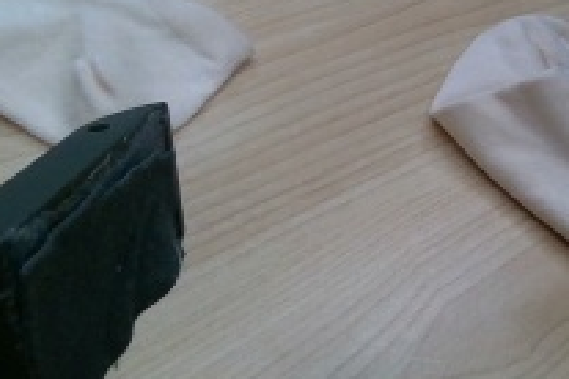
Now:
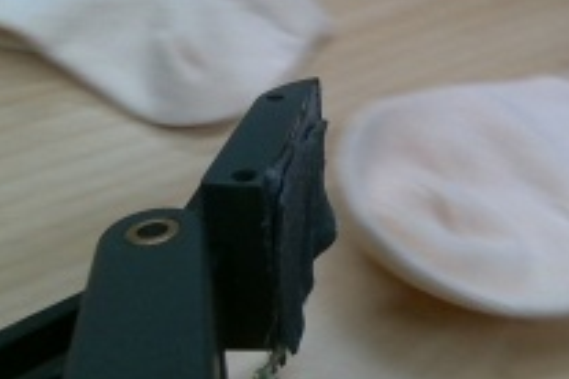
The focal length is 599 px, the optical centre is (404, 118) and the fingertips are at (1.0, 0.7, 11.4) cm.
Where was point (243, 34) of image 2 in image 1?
[162, 61]
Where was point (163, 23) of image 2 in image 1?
[79, 53]
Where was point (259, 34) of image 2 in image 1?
[179, 60]
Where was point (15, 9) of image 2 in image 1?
out of view
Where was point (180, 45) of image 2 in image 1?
[94, 73]
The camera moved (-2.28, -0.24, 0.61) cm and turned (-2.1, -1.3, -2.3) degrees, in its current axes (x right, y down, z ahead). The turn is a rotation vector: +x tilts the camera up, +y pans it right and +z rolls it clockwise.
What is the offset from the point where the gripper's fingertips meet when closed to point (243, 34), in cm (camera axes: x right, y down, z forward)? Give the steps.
Match in image 1: (162, 61)
Lens distortion: small
Without the rotation = (162, 61) rotated by (2.1, 1.3, 2.3) degrees = (180, 30)
Shift in x = 180 - 243 = -63 px
Pixels from centre = 180 - 404 = -224 px
Depth = (focal length * move right - pixels from centre * move ahead) / shift = (599 * (-2.28) - (-224) * 0.61) / (-63) = (-1365.72 - (-136.64)) / (-63) = -1229.08 / (-63) = 19.5 cm
Right of the camera = (x - centre x) * depth / focal length = (243 - 404) * 19.5 / 599 = -5.2 cm
Down from the camera = (y - centre y) * depth / focal length = (34 - 118) * 19.5 / 599 = -2.7 cm
Offset = (right, down, depth) - fingertips = (-5.2, -2.7, 19.5) - (1.0, 0.7, 11.4) = (-6.2, -3.4, 8.1) cm
Would the fingertips close on that exact spot? no
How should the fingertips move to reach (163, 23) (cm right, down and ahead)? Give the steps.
Match in image 1: (79, 53)
Lens distortion: small
Without the rotation = (79, 53) rotated by (2.1, 1.3, 2.3) degrees = (98, 19)
Shift in x = 98 - 163 = -65 px
Pixels from centre = 98 - 404 = -306 px
Depth = (focal length * move right - pixels from centre * move ahead) / shift = (599 * (-2.28) - (-306) * 0.61) / (-65) = (-1365.72 - (-186.66)) / (-65) = -1179.06 / (-65) = 18.1 cm
Right of the camera = (x - centre x) * depth / focal length = (163 - 404) * 18.1 / 599 = -7.3 cm
Down from the camera = (y - centre y) * depth / focal length = (23 - 118) * 18.1 / 599 = -2.9 cm
Offset = (right, down, depth) - fingertips = (-7.3, -2.9, 18.1) - (1.0, 0.7, 11.4) = (-8.3, -3.6, 6.7) cm
Would the fingertips close on that exact spot? no
